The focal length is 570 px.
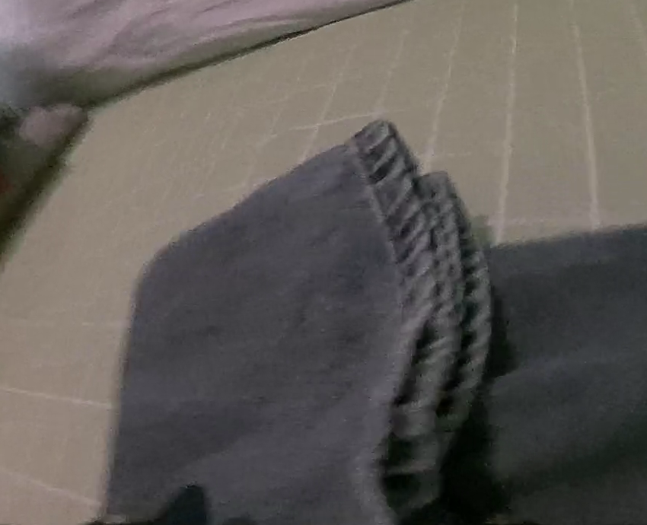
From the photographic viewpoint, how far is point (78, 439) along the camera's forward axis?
24.1cm

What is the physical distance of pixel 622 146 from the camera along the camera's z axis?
0.719 feet

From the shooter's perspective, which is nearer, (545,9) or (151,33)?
(545,9)

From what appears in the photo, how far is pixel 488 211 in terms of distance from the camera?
0.226 metres

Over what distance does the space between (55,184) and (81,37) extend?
154mm

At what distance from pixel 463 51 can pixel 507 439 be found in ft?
0.850

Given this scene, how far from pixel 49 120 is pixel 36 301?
246 millimetres

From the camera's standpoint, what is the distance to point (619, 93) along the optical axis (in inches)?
9.52

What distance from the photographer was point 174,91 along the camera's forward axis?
0.481m

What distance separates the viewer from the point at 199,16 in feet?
1.525

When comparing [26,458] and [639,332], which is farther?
[26,458]

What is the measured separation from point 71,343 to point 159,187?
12.2 cm

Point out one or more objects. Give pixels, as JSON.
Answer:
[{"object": "stacked hem layers", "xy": [437, 286]}, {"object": "jeans", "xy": [262, 321]}]

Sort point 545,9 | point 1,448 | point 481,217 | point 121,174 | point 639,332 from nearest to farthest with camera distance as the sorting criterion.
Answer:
point 639,332 < point 481,217 < point 1,448 < point 545,9 < point 121,174

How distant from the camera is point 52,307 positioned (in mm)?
331

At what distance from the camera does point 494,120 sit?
0.264 metres

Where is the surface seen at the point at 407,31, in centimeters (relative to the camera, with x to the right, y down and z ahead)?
(5.7, -16.1, 36.9)

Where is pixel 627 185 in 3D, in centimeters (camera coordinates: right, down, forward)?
(12.1, -3.5, 20.5)
